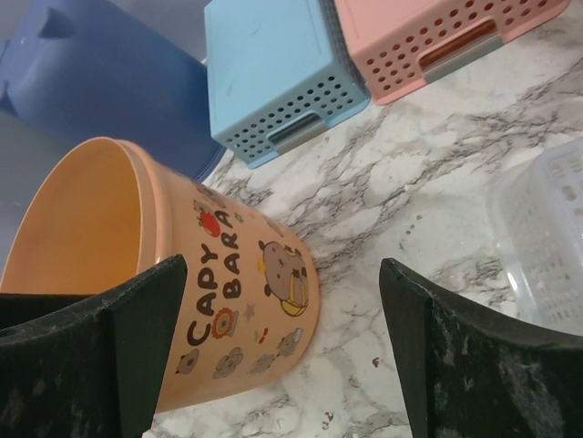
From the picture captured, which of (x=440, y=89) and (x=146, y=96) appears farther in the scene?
(x=146, y=96)

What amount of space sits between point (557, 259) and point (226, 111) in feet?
1.305

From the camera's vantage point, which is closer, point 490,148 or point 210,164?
point 490,148

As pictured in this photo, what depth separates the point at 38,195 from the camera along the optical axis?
1.129ft

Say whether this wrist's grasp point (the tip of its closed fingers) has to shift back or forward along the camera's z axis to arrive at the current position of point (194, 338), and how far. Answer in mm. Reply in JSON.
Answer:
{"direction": "forward", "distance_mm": 104}

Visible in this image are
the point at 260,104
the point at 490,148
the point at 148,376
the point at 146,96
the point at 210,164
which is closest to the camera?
the point at 148,376

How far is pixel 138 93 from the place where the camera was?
47.0cm

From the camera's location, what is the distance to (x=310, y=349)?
1.351 feet

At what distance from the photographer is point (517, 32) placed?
1.184ft

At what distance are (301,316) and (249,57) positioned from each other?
1.115 feet

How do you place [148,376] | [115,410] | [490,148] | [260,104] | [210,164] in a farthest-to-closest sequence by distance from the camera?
[210,164] → [260,104] → [490,148] → [148,376] → [115,410]

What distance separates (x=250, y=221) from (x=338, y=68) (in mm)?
204

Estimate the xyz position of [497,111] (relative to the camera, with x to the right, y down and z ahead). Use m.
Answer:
(0.205, -0.111, 0.357)

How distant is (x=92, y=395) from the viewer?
0.274 ft

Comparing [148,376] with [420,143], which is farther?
[420,143]

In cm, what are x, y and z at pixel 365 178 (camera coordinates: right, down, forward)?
(8.5, -5.1, 42.5)

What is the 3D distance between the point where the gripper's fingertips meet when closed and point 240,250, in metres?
0.156

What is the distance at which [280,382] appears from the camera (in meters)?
0.423

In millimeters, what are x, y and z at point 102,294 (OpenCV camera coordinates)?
(-57, 22, 106)

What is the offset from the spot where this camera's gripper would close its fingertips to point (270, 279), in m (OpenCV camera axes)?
(-0.016, 0.033, 0.177)

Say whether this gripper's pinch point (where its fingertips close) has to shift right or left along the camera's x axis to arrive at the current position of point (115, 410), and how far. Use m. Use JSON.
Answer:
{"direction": "left", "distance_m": 0.042}

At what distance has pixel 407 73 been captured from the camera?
40.3 centimetres

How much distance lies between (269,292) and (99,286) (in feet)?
0.703

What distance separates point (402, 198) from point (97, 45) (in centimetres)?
40.5

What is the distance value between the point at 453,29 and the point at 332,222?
0.239 metres

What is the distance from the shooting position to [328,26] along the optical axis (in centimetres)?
41.8

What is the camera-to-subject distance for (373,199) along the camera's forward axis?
413mm
